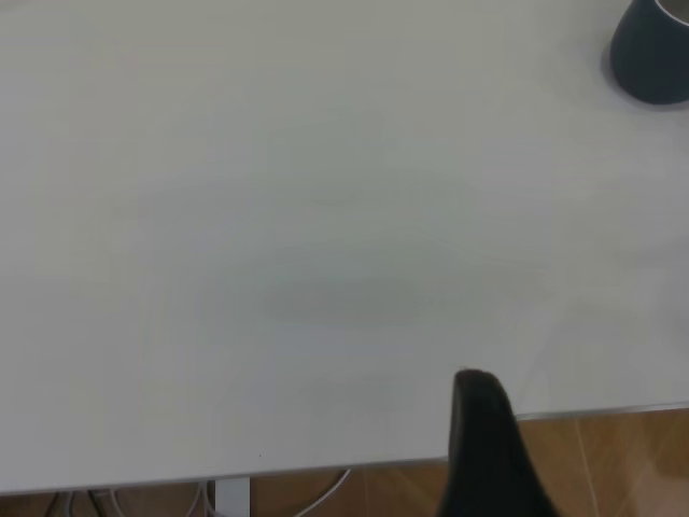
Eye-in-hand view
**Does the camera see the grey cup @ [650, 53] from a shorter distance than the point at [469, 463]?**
No.

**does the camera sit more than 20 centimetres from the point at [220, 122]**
Yes.

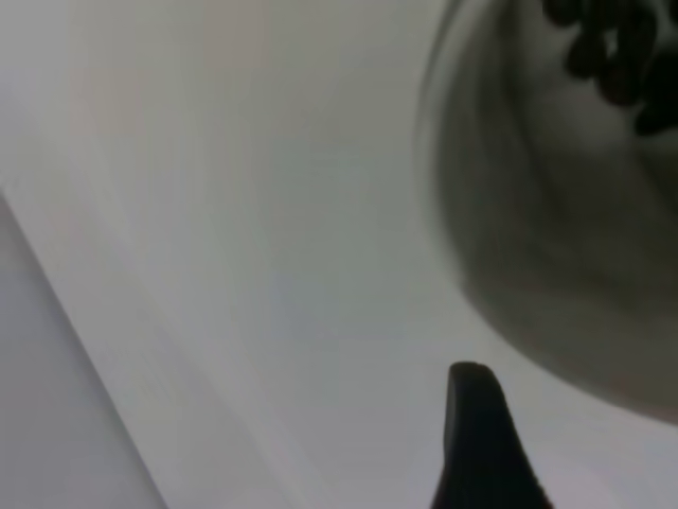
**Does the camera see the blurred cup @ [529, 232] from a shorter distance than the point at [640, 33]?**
No.

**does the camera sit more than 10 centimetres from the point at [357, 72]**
Yes.

